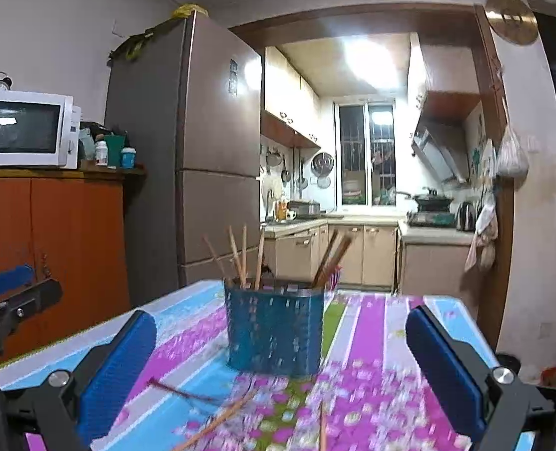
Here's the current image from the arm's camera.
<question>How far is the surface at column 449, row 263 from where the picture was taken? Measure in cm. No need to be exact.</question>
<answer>Estimated at 158 cm.</answer>
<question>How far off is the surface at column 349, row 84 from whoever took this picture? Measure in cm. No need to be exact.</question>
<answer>The depth is 321 cm.</answer>
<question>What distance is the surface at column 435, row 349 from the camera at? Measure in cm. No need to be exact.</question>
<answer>That's 9 cm.</answer>
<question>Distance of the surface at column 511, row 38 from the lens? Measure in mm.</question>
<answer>Maybe 1078 mm.</answer>
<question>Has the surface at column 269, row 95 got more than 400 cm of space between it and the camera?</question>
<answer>no</answer>
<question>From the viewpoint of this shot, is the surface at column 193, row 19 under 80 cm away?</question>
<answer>no</answer>
